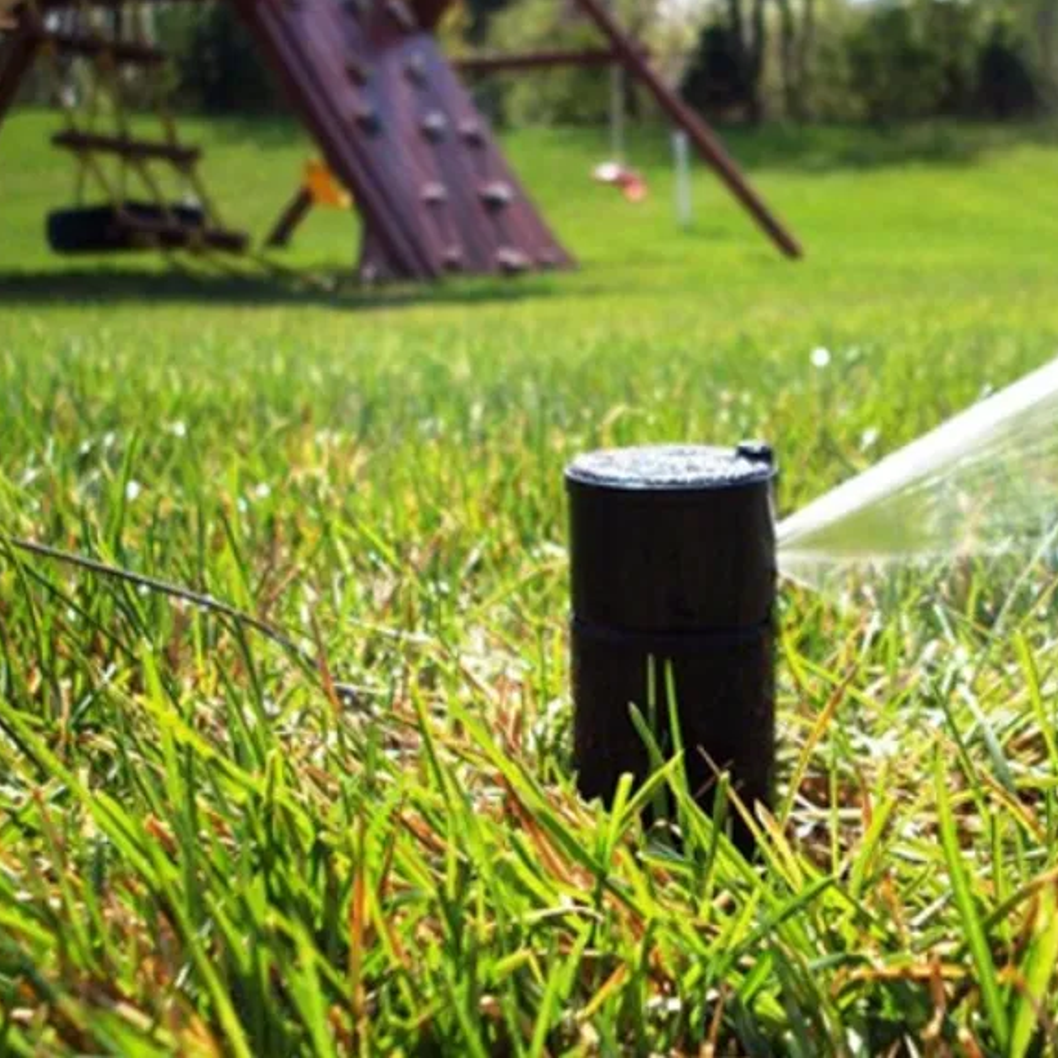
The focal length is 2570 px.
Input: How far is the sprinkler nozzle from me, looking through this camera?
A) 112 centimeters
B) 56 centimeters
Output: B
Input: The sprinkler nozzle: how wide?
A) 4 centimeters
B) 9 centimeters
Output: A
